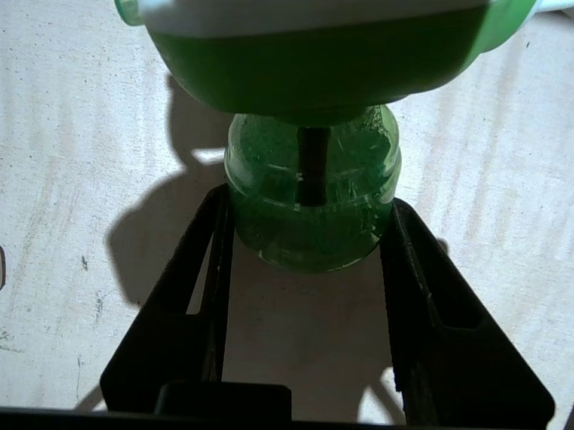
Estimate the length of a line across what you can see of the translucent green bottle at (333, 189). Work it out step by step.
Real span ≈ 4.7 cm
Endpoints: (231, 196), (395, 185)
Apparent span = √((395 - 231)² + (196 - 185)²) = 164 px
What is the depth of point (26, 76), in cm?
12.6
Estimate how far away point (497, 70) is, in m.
0.131
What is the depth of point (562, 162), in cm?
13.9
